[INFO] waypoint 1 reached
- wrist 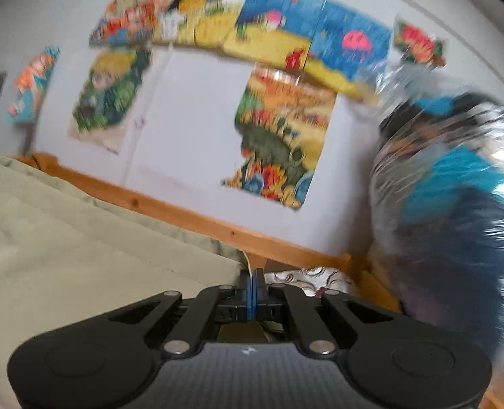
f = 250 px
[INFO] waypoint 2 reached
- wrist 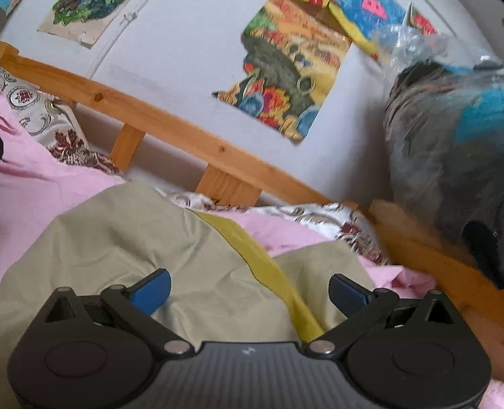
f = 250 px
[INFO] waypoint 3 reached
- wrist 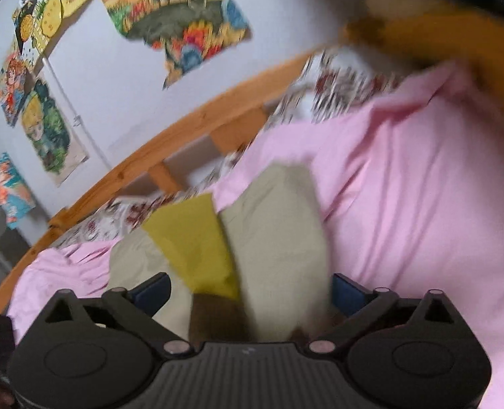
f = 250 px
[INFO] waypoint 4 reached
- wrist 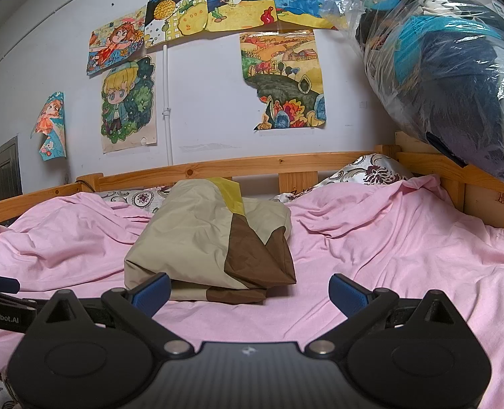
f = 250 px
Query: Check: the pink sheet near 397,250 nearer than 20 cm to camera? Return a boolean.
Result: false
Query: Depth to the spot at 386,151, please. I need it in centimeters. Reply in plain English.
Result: Looks like 65.1 cm.
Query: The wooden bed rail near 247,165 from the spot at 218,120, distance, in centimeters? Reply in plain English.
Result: That's roughly 19.6 cm.
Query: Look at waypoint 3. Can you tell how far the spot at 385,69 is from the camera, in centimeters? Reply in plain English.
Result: It's about 21.5 cm away.
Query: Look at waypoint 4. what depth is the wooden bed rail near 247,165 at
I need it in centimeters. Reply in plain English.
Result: Close to 73.0 cm.
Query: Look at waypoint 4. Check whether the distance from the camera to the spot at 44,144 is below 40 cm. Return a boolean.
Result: false
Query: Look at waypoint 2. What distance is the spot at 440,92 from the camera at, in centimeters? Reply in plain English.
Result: About 32.4 cm from the camera.
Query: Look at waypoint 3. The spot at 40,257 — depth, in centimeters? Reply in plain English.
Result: The spot at 40,257 sits about 48.0 cm away.
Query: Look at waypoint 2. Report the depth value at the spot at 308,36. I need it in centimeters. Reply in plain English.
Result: 52.2 cm, roughly.
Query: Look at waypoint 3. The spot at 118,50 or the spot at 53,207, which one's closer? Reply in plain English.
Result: The spot at 118,50, it seems.
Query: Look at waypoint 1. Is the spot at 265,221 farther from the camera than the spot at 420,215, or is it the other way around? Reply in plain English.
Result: It would be the spot at 265,221.
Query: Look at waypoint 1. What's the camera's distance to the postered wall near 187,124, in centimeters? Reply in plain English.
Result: Approximately 67.0 cm.
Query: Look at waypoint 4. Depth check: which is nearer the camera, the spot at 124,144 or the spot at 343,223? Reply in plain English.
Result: Should be the spot at 343,223.
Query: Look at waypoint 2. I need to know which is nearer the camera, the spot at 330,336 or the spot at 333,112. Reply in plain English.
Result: The spot at 330,336, it seems.
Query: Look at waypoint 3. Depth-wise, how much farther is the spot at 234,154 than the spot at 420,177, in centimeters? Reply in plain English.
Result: Estimated 32.8 cm.
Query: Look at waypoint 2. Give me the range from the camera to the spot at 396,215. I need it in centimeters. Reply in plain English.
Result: It's 47.2 cm away.
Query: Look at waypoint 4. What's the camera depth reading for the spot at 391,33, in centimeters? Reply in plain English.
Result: It's about 39.4 cm away.
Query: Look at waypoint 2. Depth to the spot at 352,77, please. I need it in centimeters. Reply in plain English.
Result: The spot at 352,77 sits about 56.2 cm away.
